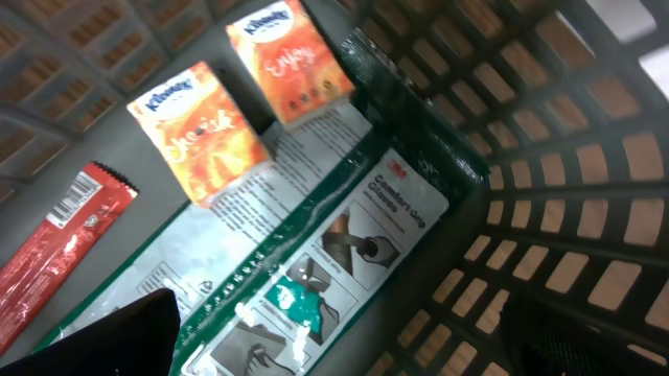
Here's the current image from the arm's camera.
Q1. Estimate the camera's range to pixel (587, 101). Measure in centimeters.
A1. 16.0 cm

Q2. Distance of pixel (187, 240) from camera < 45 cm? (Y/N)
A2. Y

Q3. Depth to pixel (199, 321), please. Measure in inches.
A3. 8.2 in

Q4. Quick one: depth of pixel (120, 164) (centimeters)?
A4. 21.4 cm

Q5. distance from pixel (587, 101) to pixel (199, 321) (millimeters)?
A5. 244 mm

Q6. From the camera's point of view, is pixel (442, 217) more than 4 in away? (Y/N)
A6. Y

